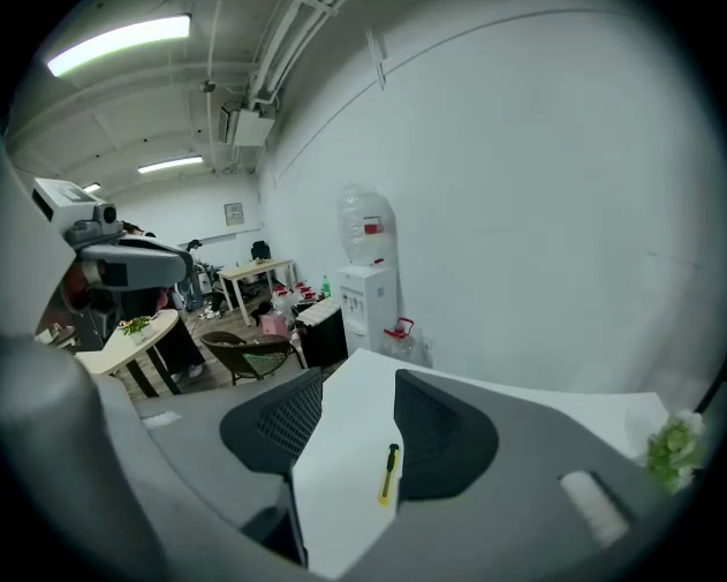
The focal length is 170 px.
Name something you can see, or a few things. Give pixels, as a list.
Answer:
- utility knife (388, 474)
- white table (337, 485)

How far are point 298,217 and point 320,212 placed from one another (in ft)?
2.025

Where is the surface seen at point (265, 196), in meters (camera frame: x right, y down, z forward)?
(-2.051, -1.977, 3.084)

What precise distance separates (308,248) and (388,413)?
6.820 ft

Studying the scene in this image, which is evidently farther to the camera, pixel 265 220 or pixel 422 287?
pixel 265 220

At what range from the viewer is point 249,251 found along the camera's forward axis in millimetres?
3875

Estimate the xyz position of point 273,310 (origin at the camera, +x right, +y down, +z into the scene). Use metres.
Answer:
(-0.719, 0.159, 1.299)

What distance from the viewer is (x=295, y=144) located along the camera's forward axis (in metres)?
1.663

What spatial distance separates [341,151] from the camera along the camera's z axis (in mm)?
1157

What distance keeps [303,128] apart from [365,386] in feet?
7.857

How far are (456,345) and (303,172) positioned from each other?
220.0 centimetres

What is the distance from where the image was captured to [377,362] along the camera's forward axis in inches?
17.68

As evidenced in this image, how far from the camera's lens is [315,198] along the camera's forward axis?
164.3 cm

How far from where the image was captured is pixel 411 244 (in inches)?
38.73

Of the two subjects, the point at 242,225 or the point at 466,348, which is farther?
the point at 242,225

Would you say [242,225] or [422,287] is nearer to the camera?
[422,287]

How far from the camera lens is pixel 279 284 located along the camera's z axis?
3.732 meters

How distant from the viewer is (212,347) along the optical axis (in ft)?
2.274
